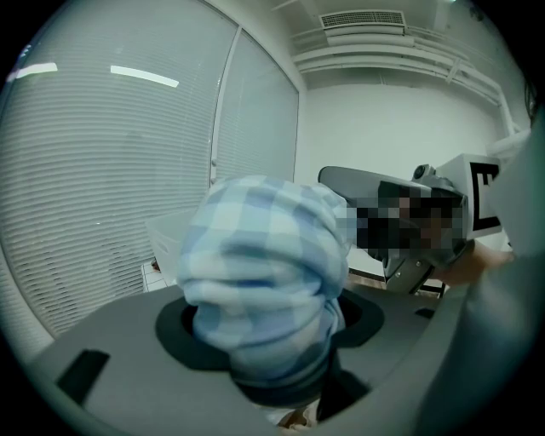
1. Tell me if the checked cloth at (261, 273) is beyond 0.03 m from the camera. True or false?
true
2. Between point (226, 157) and point (306, 275), which is at greater depth?
point (226, 157)
3. What depth would a depth sensor at the camera report for point (268, 117)?
0.922 m
4. From the camera's viewpoint, is point (345, 106) closer in than point (229, 150)? True or false?
false
5. Can you tell how much farther the camera is from point (347, 163) than from point (263, 165)?
0.211 m
